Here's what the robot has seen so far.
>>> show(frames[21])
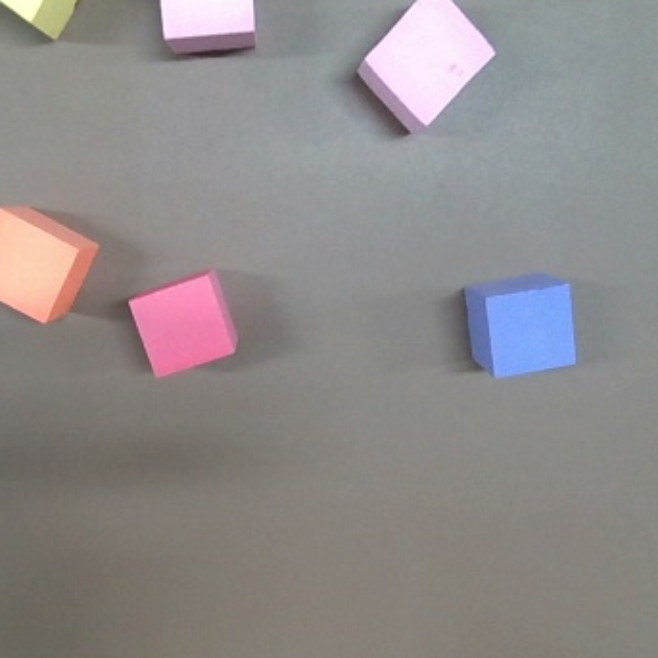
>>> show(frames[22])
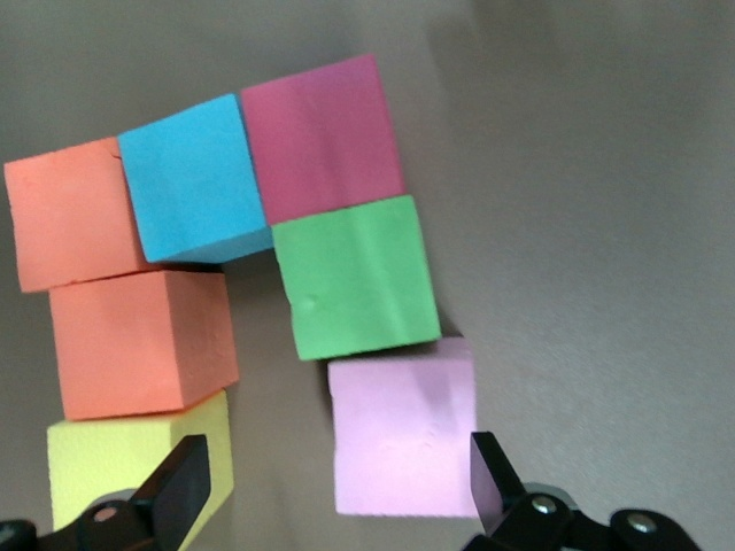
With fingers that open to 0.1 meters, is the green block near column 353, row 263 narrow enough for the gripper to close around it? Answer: yes
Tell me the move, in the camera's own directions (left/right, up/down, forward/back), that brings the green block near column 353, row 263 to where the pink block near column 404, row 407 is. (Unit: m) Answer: right 0.02 meters; down 0.06 meters; back 0.00 meters
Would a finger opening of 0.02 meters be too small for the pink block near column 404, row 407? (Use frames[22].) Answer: yes
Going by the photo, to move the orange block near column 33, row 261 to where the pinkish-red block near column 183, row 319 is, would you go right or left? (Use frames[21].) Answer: right
